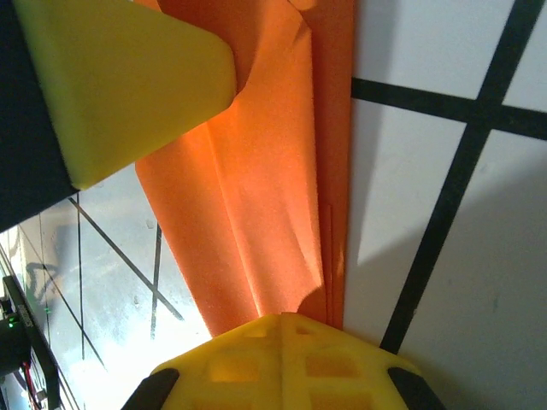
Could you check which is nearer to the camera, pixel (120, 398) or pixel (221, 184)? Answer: Pixel (221, 184)
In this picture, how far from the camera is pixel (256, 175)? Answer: Approx. 88 mm
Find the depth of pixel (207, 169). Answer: Approx. 106 mm
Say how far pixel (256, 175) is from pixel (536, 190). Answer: Approx. 58 mm
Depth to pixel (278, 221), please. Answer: Approx. 87 mm
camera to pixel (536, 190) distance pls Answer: Approx. 52 mm
